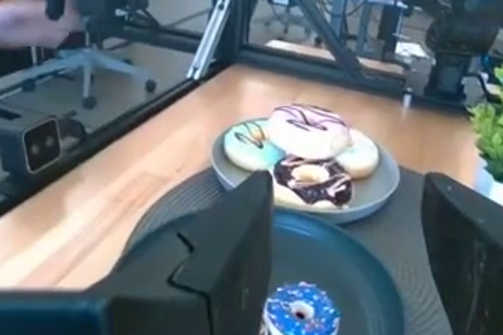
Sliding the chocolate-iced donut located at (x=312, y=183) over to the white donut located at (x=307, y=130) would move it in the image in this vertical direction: up.
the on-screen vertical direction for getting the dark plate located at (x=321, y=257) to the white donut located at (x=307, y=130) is up
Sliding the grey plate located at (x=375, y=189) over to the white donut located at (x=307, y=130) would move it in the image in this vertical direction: up.
